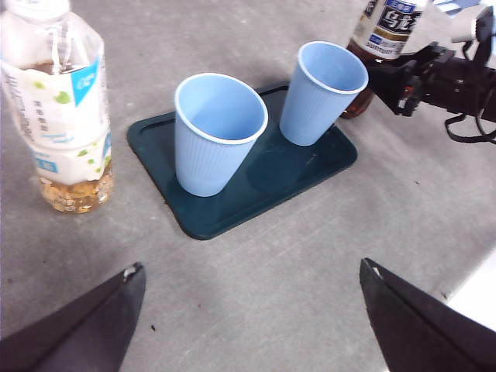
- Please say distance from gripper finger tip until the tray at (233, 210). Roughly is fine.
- Estimated at 26 cm.
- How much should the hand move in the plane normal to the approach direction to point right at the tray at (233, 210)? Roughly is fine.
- Shift 2 cm left and 9 cm down.
